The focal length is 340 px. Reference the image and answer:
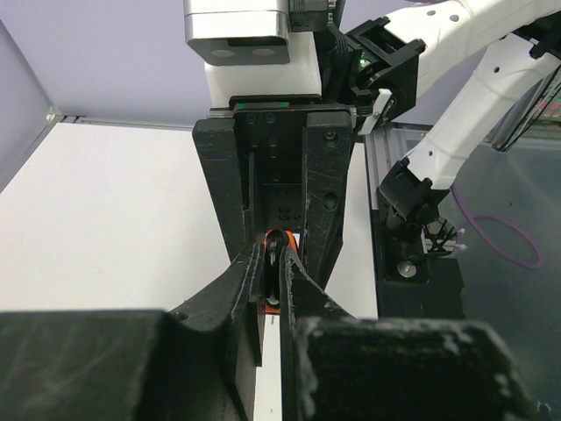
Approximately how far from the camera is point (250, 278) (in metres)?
0.102

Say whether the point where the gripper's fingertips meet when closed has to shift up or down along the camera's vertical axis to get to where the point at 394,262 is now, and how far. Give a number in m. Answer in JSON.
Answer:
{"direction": "down", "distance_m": 0.064}

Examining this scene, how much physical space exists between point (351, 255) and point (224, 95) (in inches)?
17.39

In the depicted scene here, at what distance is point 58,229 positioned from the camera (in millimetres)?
599

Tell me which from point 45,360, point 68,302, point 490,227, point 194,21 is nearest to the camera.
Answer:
point 45,360

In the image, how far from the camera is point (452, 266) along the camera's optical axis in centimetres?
56.4

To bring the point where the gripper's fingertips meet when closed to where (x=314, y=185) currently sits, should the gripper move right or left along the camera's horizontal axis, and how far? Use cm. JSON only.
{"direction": "right", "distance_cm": 2.0}

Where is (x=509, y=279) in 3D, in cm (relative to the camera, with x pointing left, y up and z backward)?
(-36.8, -10.7, -55.3)

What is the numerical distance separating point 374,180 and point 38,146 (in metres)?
0.719

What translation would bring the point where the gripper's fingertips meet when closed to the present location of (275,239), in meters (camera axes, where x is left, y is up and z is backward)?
(-0.001, 0.005, 0.000)

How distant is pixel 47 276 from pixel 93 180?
212mm

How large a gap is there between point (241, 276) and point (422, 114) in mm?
761

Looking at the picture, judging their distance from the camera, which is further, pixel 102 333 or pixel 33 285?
pixel 33 285

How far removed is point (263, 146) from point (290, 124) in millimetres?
20

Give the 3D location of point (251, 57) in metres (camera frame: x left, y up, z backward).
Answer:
(0.015, 0.070, -0.153)

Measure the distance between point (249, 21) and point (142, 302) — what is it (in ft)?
1.596

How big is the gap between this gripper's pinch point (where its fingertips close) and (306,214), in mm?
40

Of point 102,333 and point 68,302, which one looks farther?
point 68,302

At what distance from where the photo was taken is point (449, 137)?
17.23 inches

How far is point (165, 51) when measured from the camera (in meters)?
0.690

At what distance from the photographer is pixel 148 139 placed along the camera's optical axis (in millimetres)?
751

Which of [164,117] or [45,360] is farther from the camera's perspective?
[164,117]

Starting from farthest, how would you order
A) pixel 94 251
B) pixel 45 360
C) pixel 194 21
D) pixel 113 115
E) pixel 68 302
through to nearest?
pixel 113 115 → pixel 94 251 → pixel 68 302 → pixel 194 21 → pixel 45 360

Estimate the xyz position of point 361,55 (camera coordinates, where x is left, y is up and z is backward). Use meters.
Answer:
(-0.057, 0.116, -0.251)

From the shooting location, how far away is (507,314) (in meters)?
0.517

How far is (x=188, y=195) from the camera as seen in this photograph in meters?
0.654

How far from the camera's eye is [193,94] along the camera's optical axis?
0.767 metres
